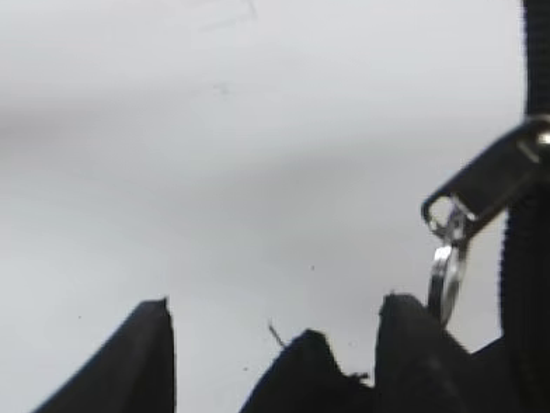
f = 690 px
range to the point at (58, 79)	41.2 cm
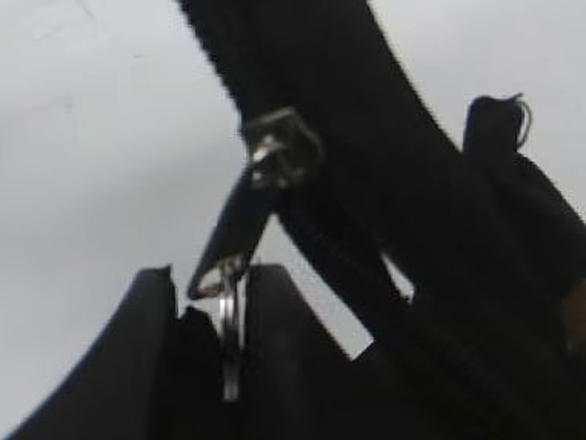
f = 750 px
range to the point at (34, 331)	31.7 cm
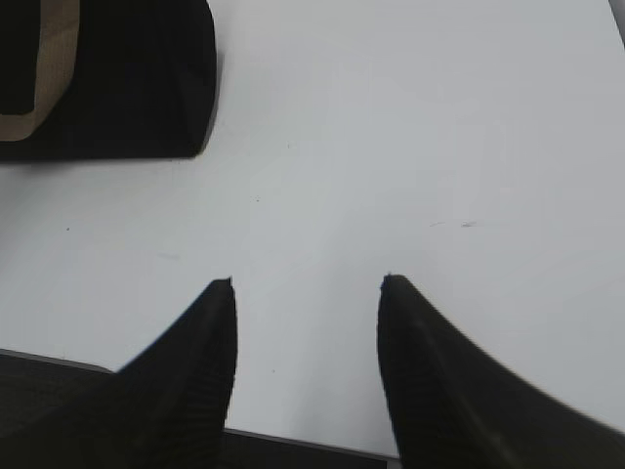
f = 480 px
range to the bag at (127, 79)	35.8 cm
